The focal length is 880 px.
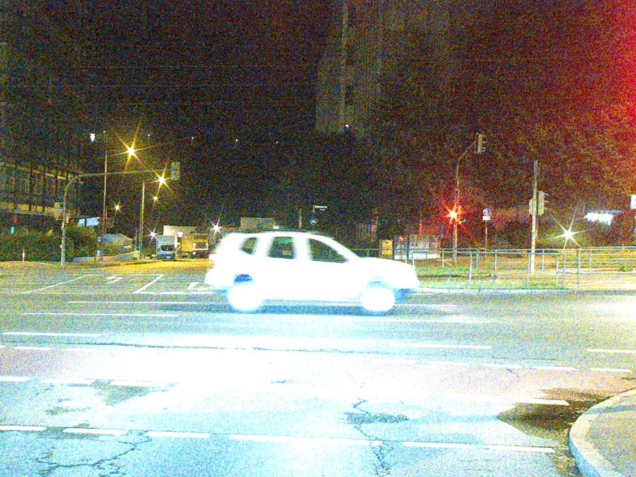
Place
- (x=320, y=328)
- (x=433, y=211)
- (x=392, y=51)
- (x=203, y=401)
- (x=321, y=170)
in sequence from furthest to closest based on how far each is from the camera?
(x=392, y=51)
(x=321, y=170)
(x=433, y=211)
(x=320, y=328)
(x=203, y=401)

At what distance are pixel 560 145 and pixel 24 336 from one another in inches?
1719

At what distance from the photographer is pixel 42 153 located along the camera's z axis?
67775 millimetres

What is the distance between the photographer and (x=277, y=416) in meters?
7.85

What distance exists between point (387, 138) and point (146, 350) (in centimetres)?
4224

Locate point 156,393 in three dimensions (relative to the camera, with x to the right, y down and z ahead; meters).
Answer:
(-1.61, 1.47, 8.74)

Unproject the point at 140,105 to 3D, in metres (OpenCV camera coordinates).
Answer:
(-5.60, -4.01, 27.53)

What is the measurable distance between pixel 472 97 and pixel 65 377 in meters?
50.2

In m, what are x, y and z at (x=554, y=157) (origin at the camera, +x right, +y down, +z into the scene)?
(14.13, -4.62, 52.86)

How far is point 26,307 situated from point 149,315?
362cm

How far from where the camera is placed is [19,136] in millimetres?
58985

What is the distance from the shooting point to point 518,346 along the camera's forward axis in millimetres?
13535

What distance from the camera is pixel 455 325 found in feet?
53.4

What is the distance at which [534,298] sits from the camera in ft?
71.2

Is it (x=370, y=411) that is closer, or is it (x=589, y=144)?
(x=370, y=411)

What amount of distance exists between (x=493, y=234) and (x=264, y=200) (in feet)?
81.1

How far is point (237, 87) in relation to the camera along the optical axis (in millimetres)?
30989

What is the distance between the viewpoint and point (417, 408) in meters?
8.30

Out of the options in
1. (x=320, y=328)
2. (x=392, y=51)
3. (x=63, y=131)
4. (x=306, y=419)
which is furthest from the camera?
(x=63, y=131)

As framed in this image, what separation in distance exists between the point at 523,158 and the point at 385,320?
38618 millimetres

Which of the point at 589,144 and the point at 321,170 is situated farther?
the point at 321,170

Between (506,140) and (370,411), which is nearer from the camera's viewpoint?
(370,411)

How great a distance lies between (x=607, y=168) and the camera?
50.9 m
